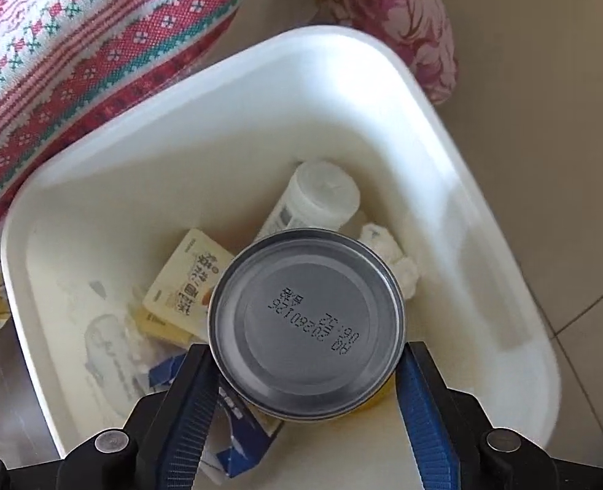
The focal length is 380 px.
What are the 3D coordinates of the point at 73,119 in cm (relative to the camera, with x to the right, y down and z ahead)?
(-11.3, -6.1, 18.6)

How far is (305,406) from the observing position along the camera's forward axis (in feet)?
0.372

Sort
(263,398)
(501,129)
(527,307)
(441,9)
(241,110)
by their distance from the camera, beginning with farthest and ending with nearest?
(501,129)
(441,9)
(241,110)
(527,307)
(263,398)

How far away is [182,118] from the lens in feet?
0.658

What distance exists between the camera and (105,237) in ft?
0.837

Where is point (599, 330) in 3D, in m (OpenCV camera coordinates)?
(0.318, 0.096, 0.375)

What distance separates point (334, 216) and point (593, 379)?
34.2cm

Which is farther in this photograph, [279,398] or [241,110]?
[241,110]

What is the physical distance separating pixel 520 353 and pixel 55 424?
214 millimetres

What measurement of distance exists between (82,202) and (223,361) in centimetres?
15.8

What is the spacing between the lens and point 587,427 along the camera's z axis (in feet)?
1.200

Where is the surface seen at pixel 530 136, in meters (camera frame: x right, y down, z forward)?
(0.246, -0.115, 0.403)

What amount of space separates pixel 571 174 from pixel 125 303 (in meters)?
0.442

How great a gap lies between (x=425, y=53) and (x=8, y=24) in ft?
0.893

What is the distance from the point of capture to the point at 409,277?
303 millimetres

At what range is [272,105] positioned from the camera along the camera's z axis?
0.721 ft

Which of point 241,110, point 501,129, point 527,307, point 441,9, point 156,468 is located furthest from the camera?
point 501,129

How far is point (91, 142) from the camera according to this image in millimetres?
192

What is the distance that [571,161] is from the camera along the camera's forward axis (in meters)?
0.394

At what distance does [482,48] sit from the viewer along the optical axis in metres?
0.423

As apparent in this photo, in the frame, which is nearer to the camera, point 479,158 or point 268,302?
point 268,302

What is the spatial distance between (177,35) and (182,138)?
5.6 centimetres

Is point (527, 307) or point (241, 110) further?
point (241, 110)
